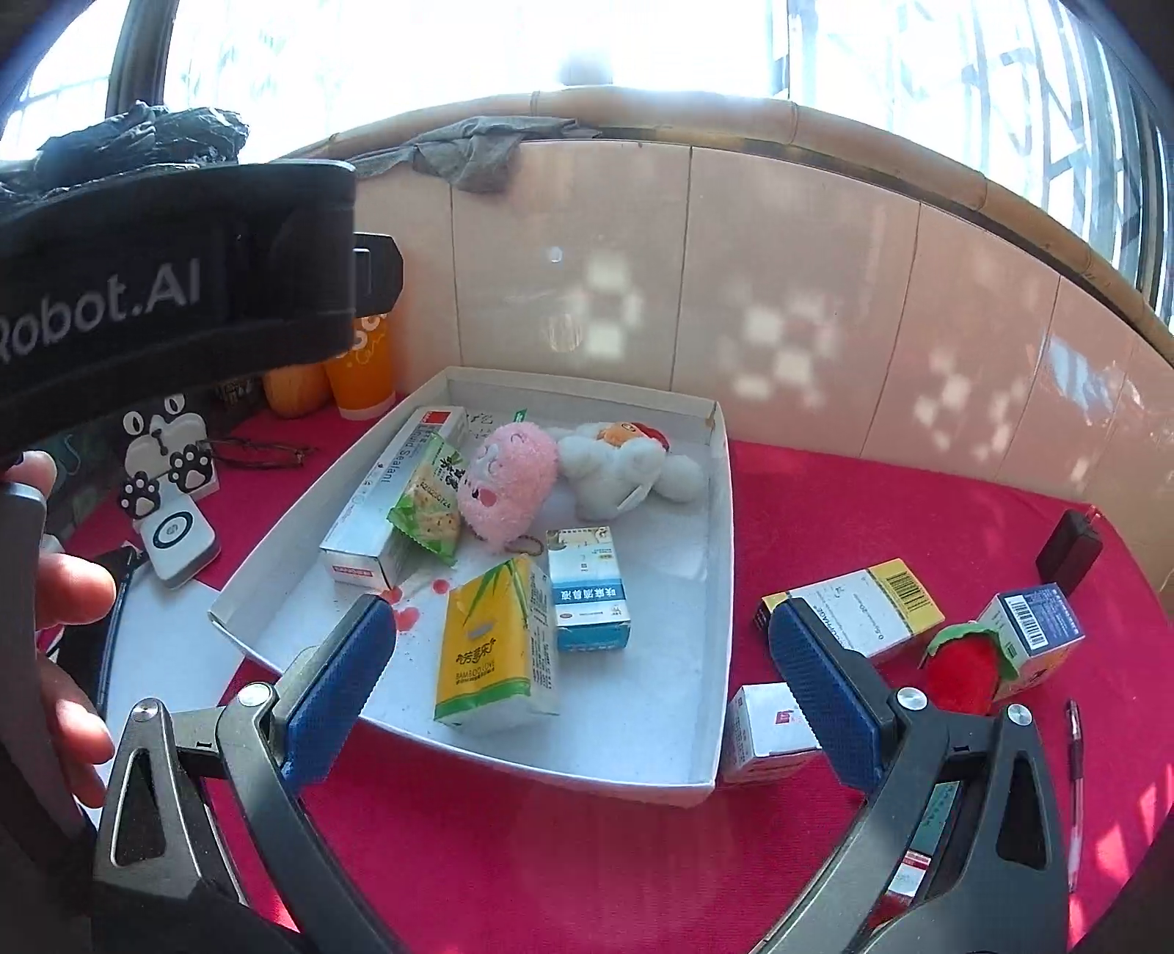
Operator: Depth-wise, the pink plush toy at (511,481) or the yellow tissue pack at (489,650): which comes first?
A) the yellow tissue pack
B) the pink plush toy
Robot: A) the yellow tissue pack
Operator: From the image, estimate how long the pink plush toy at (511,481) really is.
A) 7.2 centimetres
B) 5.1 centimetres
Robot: A) 7.2 centimetres
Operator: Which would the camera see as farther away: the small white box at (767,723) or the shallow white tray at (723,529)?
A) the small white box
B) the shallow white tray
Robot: B) the shallow white tray
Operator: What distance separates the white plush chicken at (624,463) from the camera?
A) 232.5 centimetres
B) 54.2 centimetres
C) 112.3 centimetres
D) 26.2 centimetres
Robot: D) 26.2 centimetres
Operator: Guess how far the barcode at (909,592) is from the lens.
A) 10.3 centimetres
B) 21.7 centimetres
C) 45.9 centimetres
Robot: B) 21.7 centimetres
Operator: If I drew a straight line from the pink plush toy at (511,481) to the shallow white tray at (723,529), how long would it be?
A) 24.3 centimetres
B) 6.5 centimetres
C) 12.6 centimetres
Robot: C) 12.6 centimetres
